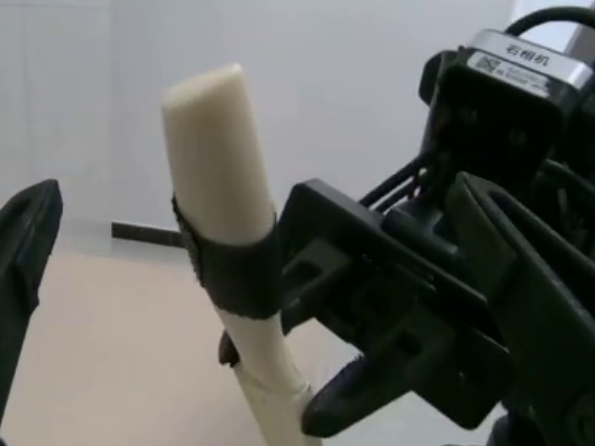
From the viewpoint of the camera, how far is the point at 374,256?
222mm

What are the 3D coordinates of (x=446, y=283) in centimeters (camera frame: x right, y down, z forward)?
(5.6, 2.3, 20.6)

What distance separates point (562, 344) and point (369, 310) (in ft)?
0.448

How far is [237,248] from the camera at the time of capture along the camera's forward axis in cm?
11.1

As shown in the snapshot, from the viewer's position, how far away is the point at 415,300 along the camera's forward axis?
214 millimetres

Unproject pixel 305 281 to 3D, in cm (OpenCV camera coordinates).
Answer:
(0.3, 2.4, 21.1)

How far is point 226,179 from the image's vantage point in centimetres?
9.9

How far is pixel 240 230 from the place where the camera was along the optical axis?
10.6 cm

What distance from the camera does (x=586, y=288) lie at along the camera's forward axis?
97 millimetres

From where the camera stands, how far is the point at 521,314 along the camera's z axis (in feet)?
0.349

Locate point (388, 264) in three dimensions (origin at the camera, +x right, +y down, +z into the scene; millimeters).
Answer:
(37, 17, 220)

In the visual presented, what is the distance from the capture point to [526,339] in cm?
10.4

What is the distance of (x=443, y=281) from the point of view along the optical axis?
206mm
